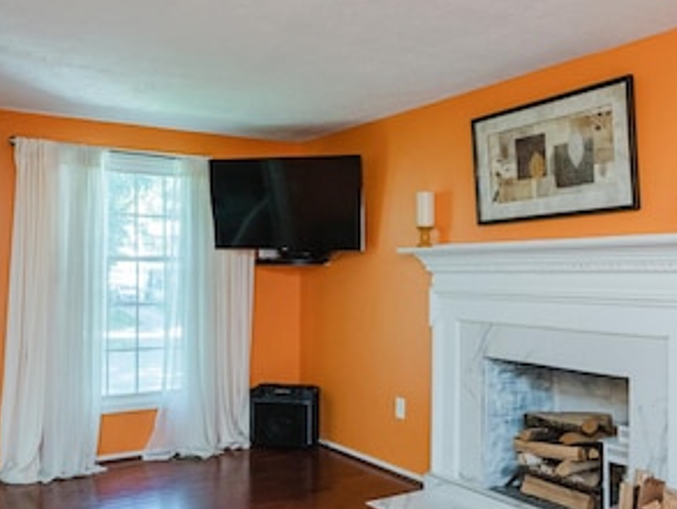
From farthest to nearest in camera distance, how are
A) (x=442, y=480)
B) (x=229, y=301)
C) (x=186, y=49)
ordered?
(x=229, y=301)
(x=442, y=480)
(x=186, y=49)

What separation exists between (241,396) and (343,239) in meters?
1.35

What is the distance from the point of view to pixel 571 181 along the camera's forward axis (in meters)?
3.22

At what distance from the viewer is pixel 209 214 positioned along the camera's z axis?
4.70 metres

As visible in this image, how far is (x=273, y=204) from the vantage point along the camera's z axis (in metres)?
4.53

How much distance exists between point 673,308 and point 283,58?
1.97 metres

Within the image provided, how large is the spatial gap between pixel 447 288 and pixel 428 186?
2.04 feet

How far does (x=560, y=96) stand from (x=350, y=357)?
2286mm

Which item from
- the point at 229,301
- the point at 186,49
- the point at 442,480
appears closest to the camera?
the point at 186,49

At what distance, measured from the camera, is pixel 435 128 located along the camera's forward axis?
4052 millimetres

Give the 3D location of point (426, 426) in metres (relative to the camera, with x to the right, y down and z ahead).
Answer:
(0.51, 1.01, 4.08)

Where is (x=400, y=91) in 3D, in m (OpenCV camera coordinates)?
(0.33, -0.87, 3.81)

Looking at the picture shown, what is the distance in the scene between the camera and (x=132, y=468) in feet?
14.2

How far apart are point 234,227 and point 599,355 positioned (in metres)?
2.44

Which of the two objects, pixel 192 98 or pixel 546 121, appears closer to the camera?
pixel 546 121

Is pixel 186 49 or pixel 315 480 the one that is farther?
pixel 315 480

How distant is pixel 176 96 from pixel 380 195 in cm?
141

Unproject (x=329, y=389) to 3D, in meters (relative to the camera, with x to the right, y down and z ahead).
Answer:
(-0.07, 0.96, 4.93)

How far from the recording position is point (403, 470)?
424cm

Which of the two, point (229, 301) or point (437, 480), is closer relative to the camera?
point (437, 480)

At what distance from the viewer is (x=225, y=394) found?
15.6ft

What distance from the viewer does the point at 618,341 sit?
3.02m

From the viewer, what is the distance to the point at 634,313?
2945 millimetres
